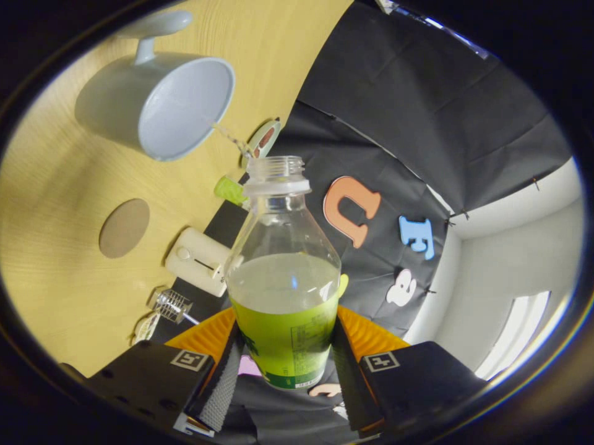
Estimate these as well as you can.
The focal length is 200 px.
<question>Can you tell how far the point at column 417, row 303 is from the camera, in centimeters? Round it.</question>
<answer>approx. 101 cm</answer>
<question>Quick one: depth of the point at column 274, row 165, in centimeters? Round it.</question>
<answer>approx. 10 cm</answer>
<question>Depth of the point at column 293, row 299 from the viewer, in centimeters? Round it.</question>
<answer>approx. 9 cm</answer>
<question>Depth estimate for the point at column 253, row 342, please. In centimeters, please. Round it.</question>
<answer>approx. 10 cm</answer>
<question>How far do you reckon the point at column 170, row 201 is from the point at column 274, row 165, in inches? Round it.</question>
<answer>approx. 14 in</answer>
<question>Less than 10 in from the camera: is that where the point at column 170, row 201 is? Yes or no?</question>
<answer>no</answer>
